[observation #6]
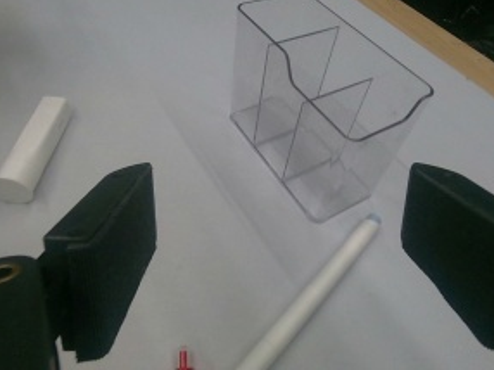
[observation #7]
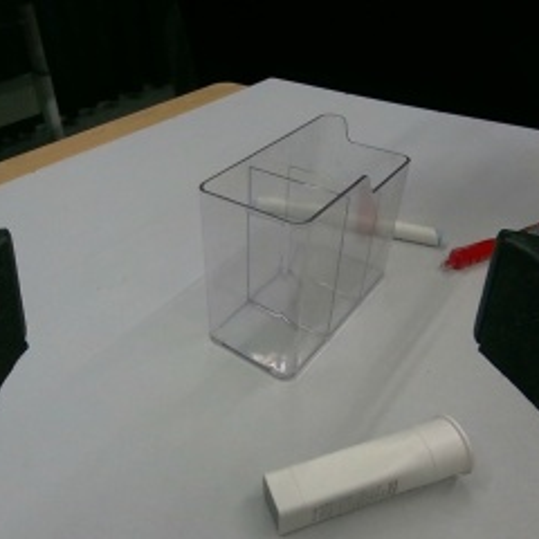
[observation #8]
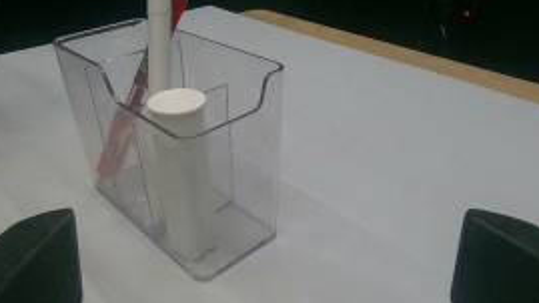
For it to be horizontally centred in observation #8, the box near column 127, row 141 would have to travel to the right.
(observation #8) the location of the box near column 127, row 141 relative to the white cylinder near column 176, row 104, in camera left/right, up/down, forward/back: 2.7 cm to the left, 1.3 cm down and 2.4 cm forward
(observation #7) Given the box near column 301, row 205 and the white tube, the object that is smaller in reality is the white tube.
